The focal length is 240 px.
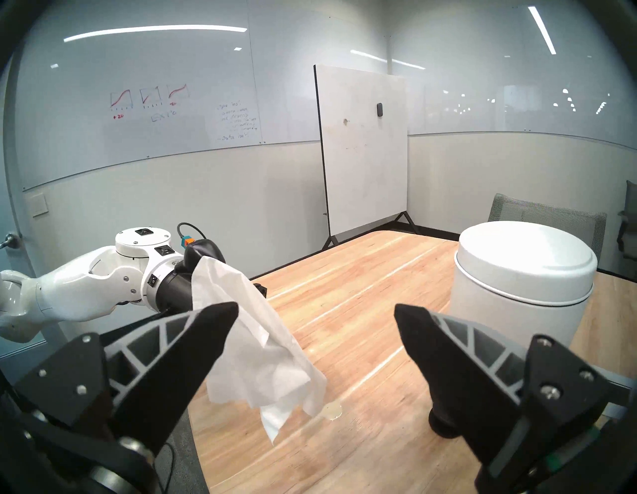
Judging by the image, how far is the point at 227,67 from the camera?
5.362ft

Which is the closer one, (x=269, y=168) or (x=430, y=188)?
(x=269, y=168)

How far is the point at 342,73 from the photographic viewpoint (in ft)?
6.297

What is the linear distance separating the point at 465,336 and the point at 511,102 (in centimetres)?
278.2

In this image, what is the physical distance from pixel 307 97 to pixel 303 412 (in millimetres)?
2332

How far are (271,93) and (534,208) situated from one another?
194.7 centimetres

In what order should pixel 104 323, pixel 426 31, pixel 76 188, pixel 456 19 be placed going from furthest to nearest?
pixel 426 31 > pixel 456 19 > pixel 104 323 > pixel 76 188

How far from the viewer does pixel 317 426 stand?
0.335 metres

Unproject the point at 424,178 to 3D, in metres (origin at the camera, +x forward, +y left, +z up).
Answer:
(2.754, -1.285, 0.740)

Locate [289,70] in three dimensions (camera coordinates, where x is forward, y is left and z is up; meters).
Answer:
(1.919, 0.217, 1.450)

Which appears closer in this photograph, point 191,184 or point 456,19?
point 191,184

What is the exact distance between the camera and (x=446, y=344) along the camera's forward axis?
0.235 feet

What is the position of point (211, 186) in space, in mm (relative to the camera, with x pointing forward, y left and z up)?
(1803, 786, 417)

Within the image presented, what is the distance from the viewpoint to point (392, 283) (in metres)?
0.695

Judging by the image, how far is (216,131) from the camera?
1.720m

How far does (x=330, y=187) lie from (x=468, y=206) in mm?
1524

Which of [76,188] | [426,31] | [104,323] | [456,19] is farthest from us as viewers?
[426,31]

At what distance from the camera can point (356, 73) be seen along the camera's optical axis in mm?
2005

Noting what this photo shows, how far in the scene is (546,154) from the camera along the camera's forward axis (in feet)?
5.661

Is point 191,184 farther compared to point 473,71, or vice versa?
point 473,71

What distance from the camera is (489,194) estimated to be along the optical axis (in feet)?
7.353

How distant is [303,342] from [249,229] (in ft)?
5.519

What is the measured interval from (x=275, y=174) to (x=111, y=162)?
121.5 centimetres
